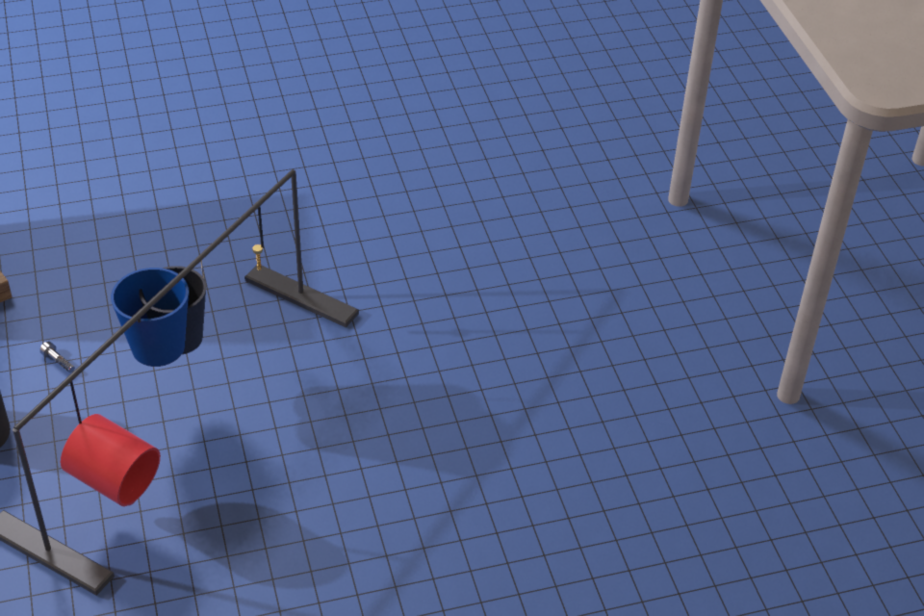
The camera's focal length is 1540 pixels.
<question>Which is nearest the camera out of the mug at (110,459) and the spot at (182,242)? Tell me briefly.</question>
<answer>The mug at (110,459) is closest.</answer>
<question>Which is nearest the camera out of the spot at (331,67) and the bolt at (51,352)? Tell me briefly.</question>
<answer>The bolt at (51,352) is closest.</answer>
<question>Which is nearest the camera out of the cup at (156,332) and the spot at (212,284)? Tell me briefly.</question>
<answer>The cup at (156,332) is closest.</answer>
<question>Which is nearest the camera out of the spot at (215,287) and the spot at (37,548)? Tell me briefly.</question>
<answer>The spot at (37,548) is closest.</answer>
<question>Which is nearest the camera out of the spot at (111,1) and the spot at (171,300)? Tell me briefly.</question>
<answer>The spot at (171,300) is closest.</answer>
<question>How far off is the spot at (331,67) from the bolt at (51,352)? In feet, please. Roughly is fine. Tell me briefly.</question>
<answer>It comes to 2 ft.</answer>
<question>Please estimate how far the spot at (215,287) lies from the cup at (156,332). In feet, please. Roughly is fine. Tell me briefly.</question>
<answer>I get 1 ft.</answer>
